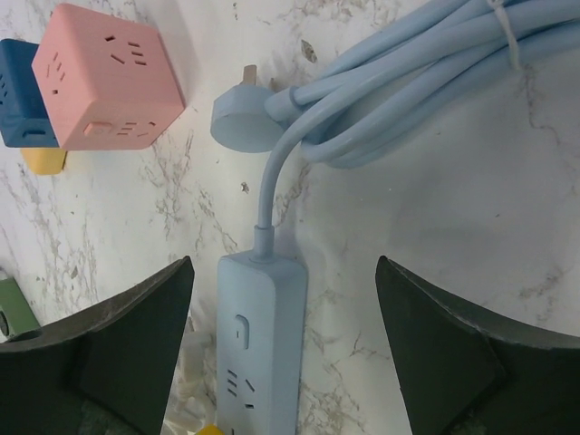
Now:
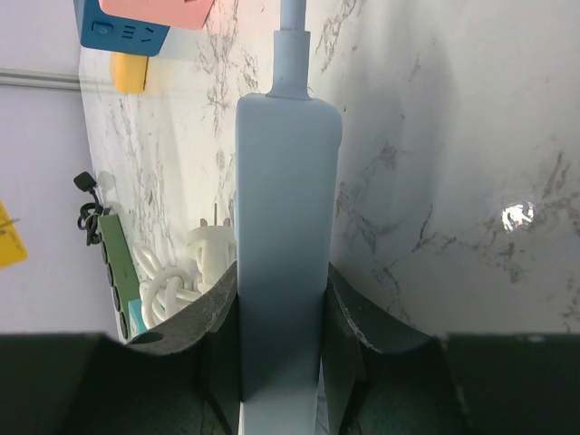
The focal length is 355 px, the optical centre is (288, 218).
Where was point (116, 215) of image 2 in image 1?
[12, 279]
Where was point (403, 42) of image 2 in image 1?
[336, 230]
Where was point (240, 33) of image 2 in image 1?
[193, 169]
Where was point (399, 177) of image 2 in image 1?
[337, 309]
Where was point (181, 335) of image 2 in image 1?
on the gripper
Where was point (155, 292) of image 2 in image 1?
hidden
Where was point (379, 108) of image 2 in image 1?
[321, 264]
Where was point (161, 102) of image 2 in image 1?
[90, 189]
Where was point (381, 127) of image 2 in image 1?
[323, 276]
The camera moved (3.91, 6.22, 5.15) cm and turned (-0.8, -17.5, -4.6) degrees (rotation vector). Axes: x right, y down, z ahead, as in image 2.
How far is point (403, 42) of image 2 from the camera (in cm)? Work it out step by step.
Same point in image 1: (336, 230)
Lens distortion: small
Without the rotation = (336, 230) rotated by (0.8, 17.5, 4.6) degrees = (454, 235)
Shift in y = 235 - 42 = 193 px
Pixels from centre = 235 - 218 = 17 px
Depth = (focal length * move down - pixels from centre * move ahead) / shift = (355 * 6.22 - 17 * 5.15) / 193 = (2208.1 - 87.55) / 193 = 2120.55 / 193 = 11.0 cm
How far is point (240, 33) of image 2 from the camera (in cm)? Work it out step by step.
Same point in image 1: (193, 169)
Lens distortion: small
Without the rotation = (193, 169) rotated by (0.8, 17.5, 4.6) degrees = (308, 163)
Shift in y = 163 - 33 = 130 px
Pixels from centre = 163 - 218 = -55 px
Depth = (focal length * move down - pixels from centre * move ahead) / shift = (355 * 6.22 - (-55) * 5.15) / 130 = (2208.1 - (-283.25)) / 130 = 2491.35 / 130 = 19.2 cm
